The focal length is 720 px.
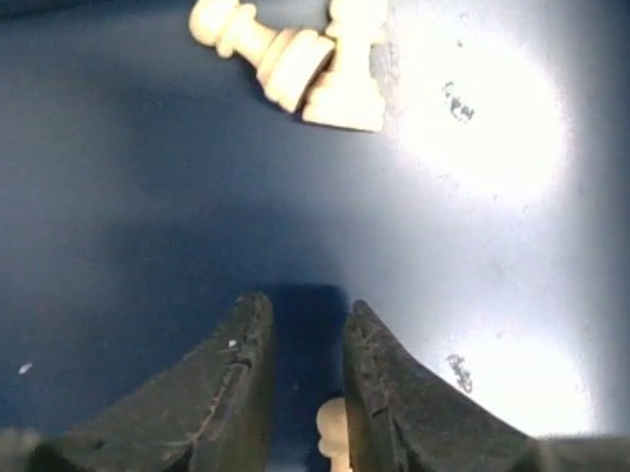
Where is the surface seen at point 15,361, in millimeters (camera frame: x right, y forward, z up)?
(-66, 159, -28)

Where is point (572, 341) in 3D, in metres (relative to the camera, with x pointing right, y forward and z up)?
(0.057, 0.159, -0.023)

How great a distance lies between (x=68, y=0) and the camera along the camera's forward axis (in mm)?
138

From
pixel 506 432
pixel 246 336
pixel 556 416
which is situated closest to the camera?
pixel 506 432

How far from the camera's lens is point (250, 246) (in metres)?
0.156

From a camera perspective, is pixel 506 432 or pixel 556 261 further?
pixel 556 261

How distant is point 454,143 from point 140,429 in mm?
97

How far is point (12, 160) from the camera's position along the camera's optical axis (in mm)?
152

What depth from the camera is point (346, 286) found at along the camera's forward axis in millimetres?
157

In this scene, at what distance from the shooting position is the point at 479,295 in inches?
6.20

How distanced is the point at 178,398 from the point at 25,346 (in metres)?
0.082

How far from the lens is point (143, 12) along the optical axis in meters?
0.148

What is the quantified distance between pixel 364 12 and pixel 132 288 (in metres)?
0.076

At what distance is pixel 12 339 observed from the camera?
0.158 metres

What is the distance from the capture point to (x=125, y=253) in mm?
155

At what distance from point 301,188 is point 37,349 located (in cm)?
6.8

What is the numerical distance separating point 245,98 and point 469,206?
53 millimetres

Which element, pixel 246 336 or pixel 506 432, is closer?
pixel 506 432

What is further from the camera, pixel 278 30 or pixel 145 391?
pixel 278 30

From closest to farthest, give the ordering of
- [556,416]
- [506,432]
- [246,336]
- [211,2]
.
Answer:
[506,432] → [246,336] → [211,2] → [556,416]

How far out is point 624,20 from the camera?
5.87 inches

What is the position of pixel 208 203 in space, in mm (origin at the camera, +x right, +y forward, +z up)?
(-23, 154, 7)
